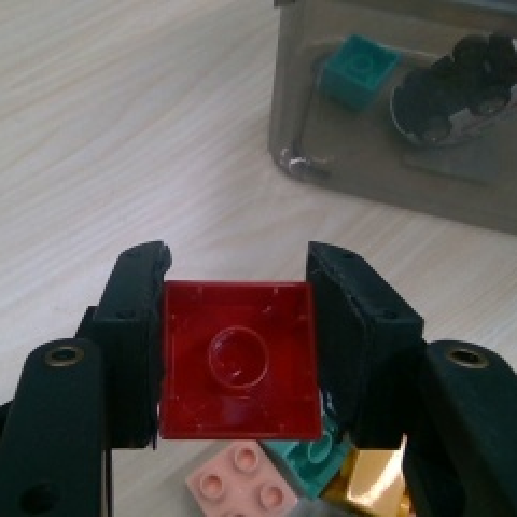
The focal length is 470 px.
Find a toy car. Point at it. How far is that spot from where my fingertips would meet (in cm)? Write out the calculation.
Where the fingertips would meet: pixel (235, 289), depth ≈ 11.4 cm
Toy car: pixel (459, 91), depth ≈ 24.4 cm
Ahead = object depth - fingertip depth = 24.4 - 11.4 = 13.0 cm
Right of the fingertips ≈ 12.9 cm
Down from the fingertips ≈ -9.5 cm
Total distance = √(ahead² + right² + down²) = √(13.0² + 12.9² + (-9.5)²) = 20.6 cm
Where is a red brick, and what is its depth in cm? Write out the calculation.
Pixel: (235, 360)
Opposite edges: (240, 283), (240, 438)
Size in the image = 438 - 283 = 155 px
Actual size ≈ 3.1 cm
Depth = focal length × actual size / size in the image = 470 × 3.1 / 155 = 9.4 cm
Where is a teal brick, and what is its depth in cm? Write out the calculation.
Pixel: (356, 70)
Opposite edges: (341, 103), (371, 41)
Size in the image = √((371 - 341)² + (103 - 41)²) = 69 px
Actual size ≈ 4.0 cm
Depth = focal length × actual size / size in the image = 470 × 4.0 / 69 = 27.2 cm
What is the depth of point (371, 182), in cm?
26.1
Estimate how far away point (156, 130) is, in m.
0.280
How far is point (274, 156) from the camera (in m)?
0.261
